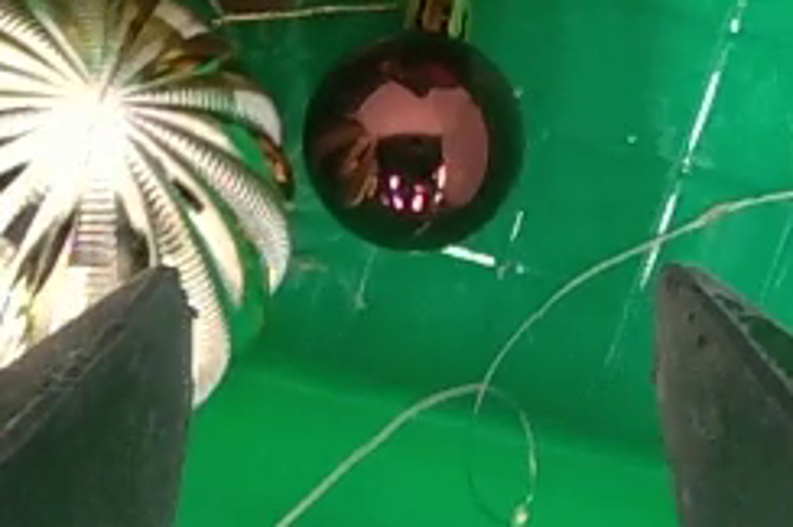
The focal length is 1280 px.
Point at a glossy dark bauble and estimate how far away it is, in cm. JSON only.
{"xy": [411, 138], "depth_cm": 20.1}
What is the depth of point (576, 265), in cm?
24.2
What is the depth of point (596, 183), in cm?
23.9
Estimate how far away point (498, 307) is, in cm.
24.4
